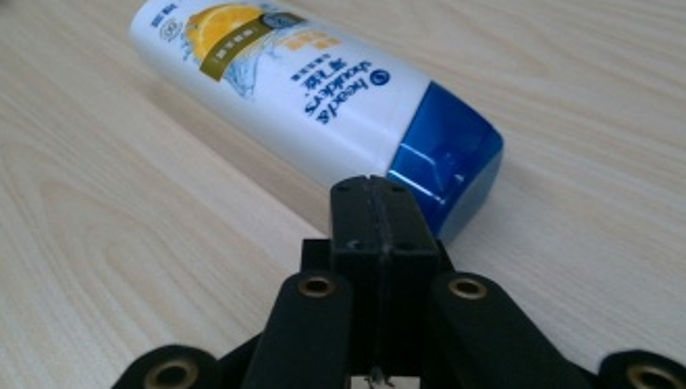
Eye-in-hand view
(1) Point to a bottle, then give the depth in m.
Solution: column 296, row 86, 0.154 m
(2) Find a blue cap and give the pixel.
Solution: column 441, row 159
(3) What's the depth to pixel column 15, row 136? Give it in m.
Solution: 0.212
